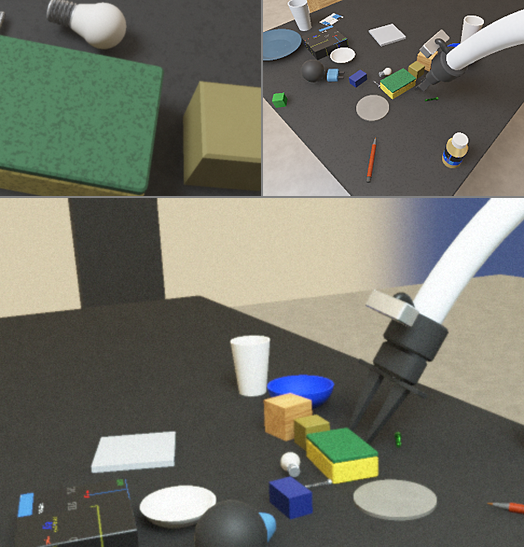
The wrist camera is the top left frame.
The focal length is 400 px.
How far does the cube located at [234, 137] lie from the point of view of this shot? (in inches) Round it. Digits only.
6
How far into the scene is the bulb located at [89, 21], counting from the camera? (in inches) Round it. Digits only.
8
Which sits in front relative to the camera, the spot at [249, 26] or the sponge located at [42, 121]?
sponge located at [42, 121]
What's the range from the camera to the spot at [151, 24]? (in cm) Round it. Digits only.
23
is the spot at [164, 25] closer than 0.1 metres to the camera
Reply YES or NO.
NO
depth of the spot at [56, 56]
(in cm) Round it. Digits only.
17
